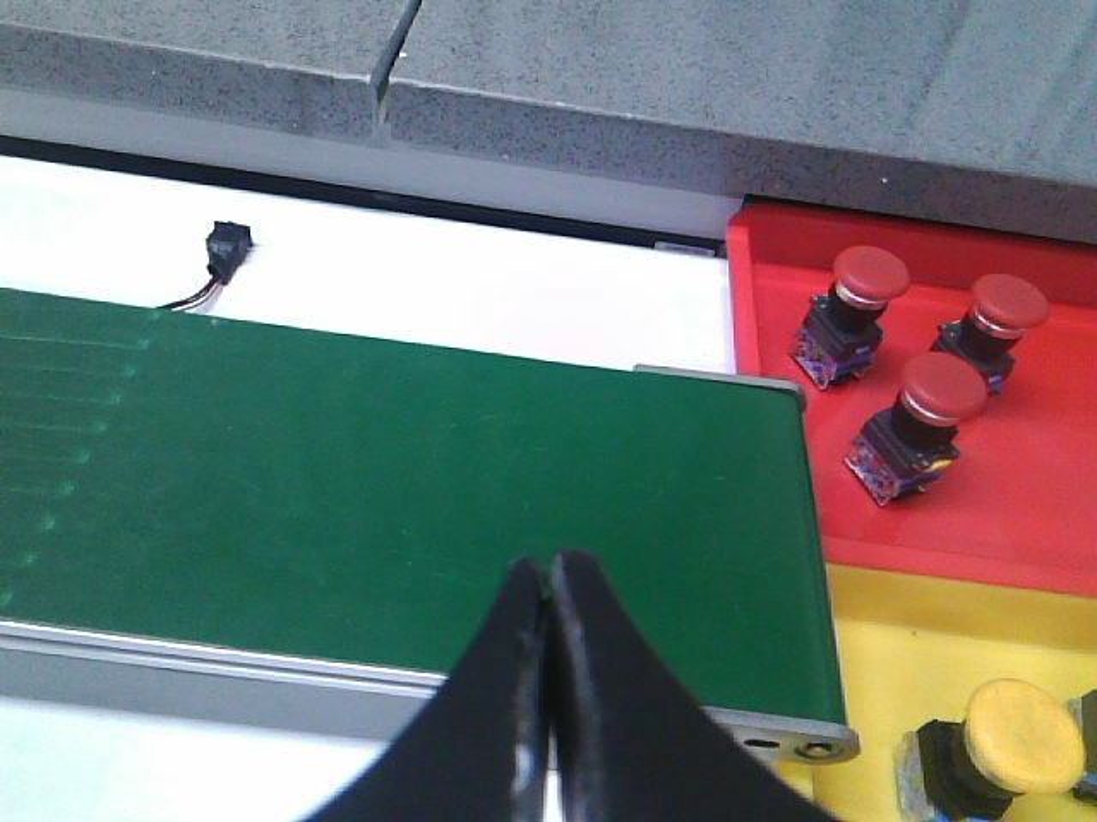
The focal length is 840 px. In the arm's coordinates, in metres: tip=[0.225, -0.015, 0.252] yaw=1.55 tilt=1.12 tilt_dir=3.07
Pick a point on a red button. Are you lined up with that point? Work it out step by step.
Red button: pixel (943, 386)
Going straight down, the gripper lands: below the image
Error right in the image ≈ 0.189 m
Error up in the image ≈ 0.204 m
Image right, in the arm's axes = (cos(yaw), sin(yaw)) = (cos(1.55), sin(1.55)) = (0.021, 1.000)
Image up, in the arm's axes = (-sin(yaw), cos(yaw)) = (-1.000, 0.021)
Move = error right * image right + error up * image up = 0.189 * (0.021, 1.000) + 0.204 * (-1.000, 0.021) = (-0.200, 0.193) m
Target = tip + move = (0.225, -0.015) + (-0.200, 0.193) = (0.025, 0.178) m
Length of the move = sqrt((-0.200)^2 + 0.193^2) = 0.278 m
Lined up (within 0.02 m)? 0.278 >= 0.02, so no
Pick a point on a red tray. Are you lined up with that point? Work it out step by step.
Red tray: pixel (1007, 518)
Going straight down, the gripper lands: below the image
Error right in the image ≈ 0.248 m
Error up in the image ≈ 0.189 m
Image right, in the arm's axes = (cos(yaw), sin(yaw)) = (cos(1.55), sin(1.55)) = (0.021, 1.000)
Image up, in the arm's axes = (-sin(yaw), cos(yaw)) = (-1.000, 0.021)
Move = error right * image right + error up * image up = 0.248 * (0.021, 1.000) + 0.189 * (-1.000, 0.021) = (-0.184, 0.252) m
Target = tip + move = (0.225, -0.015) + (-0.184, 0.252) = (0.041, 0.237) m
Length of the move = sqrt((-0.184)^2 + 0.252^2) = 0.312 m
Lined up (within 0.02 m)? 0.312 >= 0.02, so no
